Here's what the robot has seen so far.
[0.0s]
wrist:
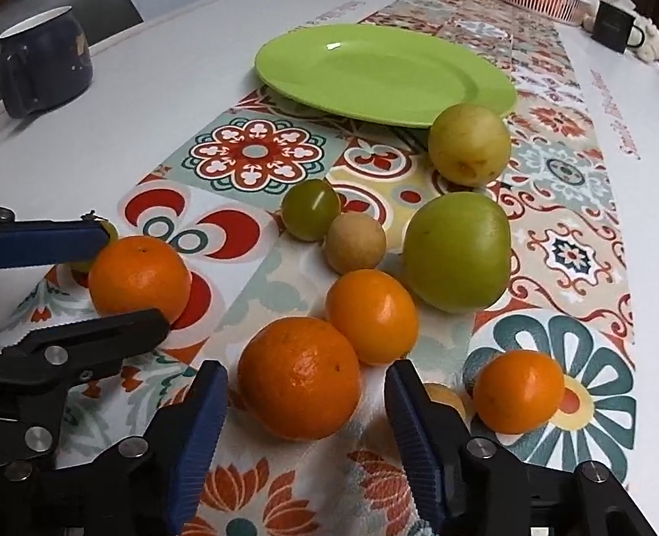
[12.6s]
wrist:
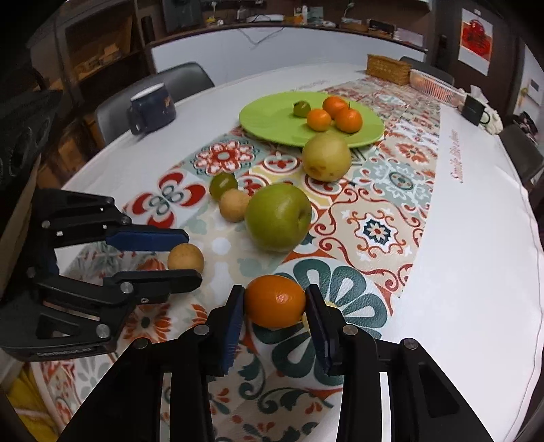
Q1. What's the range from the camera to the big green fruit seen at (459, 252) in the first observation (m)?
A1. 0.145 m

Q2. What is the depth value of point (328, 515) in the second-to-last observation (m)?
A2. 0.117 m

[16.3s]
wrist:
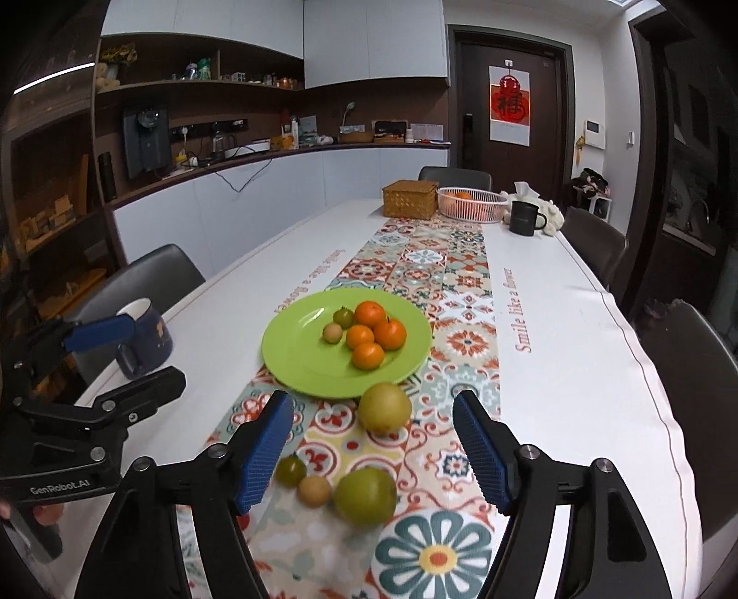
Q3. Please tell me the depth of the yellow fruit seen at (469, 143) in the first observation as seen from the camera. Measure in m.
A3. 0.202 m

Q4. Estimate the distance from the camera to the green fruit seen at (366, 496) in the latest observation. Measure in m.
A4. 0.171 m

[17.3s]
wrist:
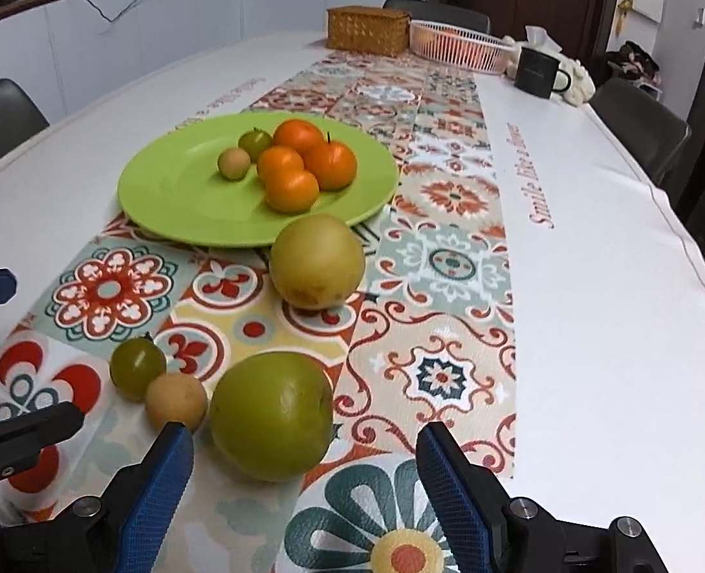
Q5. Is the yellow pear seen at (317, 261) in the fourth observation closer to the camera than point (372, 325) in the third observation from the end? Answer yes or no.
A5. no

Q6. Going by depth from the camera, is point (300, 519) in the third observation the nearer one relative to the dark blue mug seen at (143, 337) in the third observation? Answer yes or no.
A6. yes

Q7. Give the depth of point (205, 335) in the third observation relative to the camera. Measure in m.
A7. 0.403 m

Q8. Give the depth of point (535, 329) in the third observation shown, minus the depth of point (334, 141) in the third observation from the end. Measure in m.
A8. 0.209 m

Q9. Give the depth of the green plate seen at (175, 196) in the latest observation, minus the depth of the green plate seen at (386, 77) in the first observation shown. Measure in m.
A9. -0.044 m

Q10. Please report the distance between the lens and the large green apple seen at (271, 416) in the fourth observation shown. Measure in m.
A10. 0.124 m

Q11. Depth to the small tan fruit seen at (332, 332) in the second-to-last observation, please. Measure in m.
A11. 0.361 m

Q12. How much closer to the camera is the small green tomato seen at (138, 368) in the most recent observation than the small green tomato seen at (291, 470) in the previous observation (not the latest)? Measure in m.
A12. 0.054 m

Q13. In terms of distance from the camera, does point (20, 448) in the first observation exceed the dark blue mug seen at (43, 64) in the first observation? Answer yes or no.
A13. no

